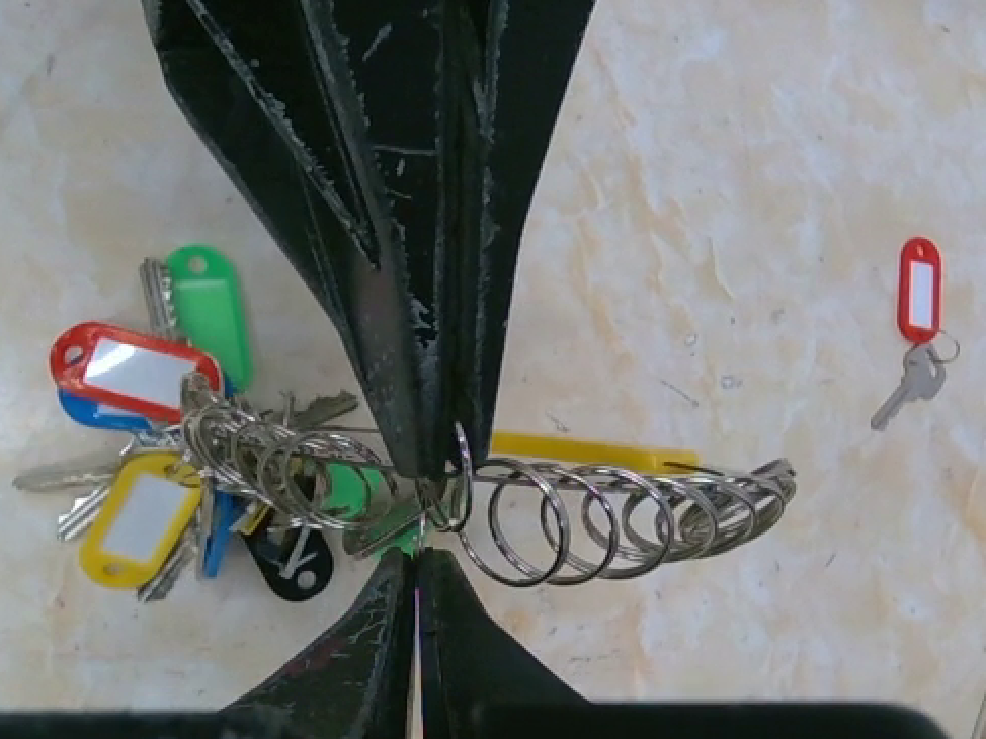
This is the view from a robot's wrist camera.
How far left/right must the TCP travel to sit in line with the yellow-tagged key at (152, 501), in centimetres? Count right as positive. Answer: -7.6
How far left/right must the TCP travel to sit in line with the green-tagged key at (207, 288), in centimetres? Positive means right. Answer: -6.7
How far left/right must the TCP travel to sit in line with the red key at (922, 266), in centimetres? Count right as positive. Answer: +22.2
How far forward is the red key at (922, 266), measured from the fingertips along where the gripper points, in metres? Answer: 0.214
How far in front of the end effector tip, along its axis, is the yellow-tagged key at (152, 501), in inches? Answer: 2.0
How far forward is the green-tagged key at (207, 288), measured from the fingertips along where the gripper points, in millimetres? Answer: 111
